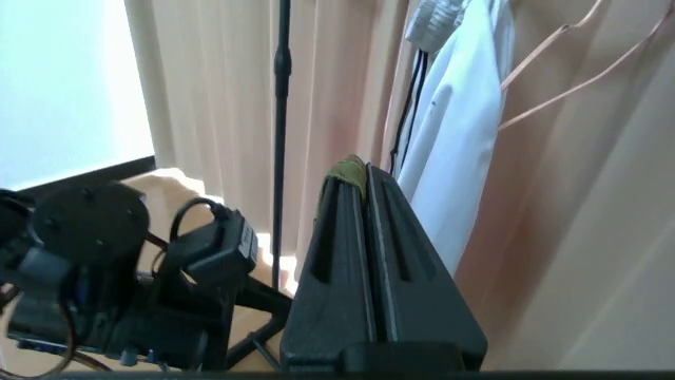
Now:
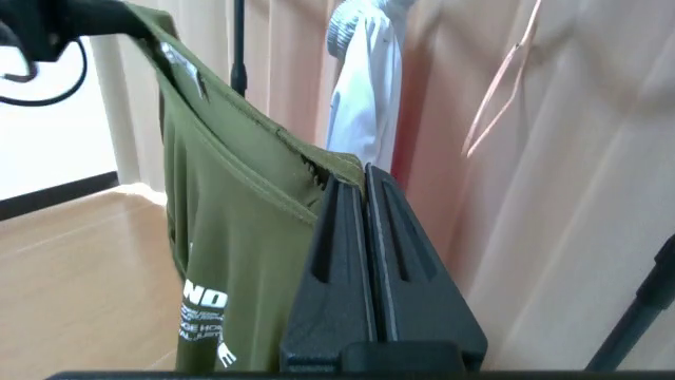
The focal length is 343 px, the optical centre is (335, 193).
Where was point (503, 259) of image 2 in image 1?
[577, 260]
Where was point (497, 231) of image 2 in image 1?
[571, 230]
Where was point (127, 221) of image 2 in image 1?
[165, 205]
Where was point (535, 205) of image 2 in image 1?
[623, 202]
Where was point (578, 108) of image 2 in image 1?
out of view
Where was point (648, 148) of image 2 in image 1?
out of view
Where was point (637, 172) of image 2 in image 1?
out of view
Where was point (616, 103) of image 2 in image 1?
out of view
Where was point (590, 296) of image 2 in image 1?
out of view
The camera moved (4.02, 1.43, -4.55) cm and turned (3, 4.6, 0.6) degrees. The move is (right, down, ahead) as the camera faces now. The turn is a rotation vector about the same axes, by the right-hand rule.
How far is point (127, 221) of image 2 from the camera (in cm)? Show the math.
In image 1: (165, 205)
Lens distortion: small
With the camera's turn undone = (165, 205) rotated by (-3, -4.6, -0.6) degrees = (129, 226)
Parallax in y = 226 - 221 = 5 px, too small to triangulate
Estimated depth ≈ 141.4 cm
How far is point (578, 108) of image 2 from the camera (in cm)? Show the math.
In image 1: out of view, so can't triangulate
Estimated depth ≈ 45.9 cm
